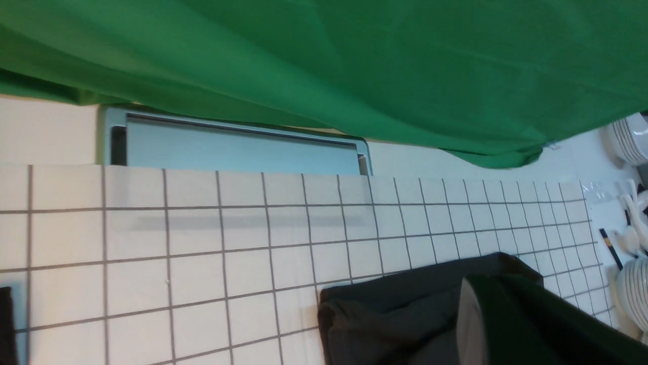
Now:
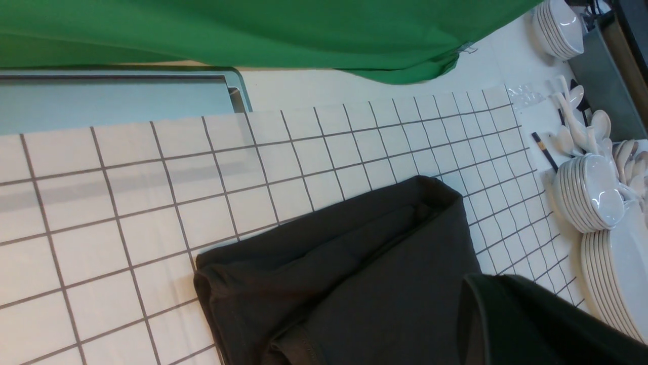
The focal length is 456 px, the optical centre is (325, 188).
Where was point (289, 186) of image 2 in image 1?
[394, 243]
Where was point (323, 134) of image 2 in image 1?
[424, 202]
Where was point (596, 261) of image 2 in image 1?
out of view
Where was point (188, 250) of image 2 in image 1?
[315, 284]
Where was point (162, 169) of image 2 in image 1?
[305, 213]
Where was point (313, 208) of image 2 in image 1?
[411, 266]
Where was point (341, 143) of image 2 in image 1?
[438, 213]
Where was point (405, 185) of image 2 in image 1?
[488, 259]
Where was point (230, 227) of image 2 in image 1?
[346, 271]
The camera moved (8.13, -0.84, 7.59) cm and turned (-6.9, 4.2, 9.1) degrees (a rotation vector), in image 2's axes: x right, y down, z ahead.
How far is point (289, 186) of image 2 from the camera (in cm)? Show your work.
In image 1: (394, 243)
Lens distortion: small
Corrected for the turn = (394, 243) rotated by (6.9, -4.2, -9.1) degrees = (363, 179)
Parallax in x = 363 - 289 = 74 px
Pixels from centre = 363 - 325 = 38 px
Depth = (focal length * move right - pixels from centre * move ahead) / parallax = (456 * 8.13 - 38 * 7.59) / 74 = (3707.28 - 288.42) / 74 = 3418.86 / 74 = 46.2 cm
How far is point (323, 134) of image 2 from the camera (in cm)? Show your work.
In image 1: (424, 202)
Lens distortion: small
Corrected for the turn = (424, 202) rotated by (6.9, -4.2, -9.1) degrees = (387, 134)
Parallax in x = 387 - 323 = 64 px
Pixels from centre = 387 - 325 = 62 px
Depth = (focal length * move right - pixels from centre * move ahead) / parallax = (456 * 8.13 - 62 * 7.59) / 64 = (3707.28 - 470.58) / 64 = 3236.7 / 64 = 50.6 cm
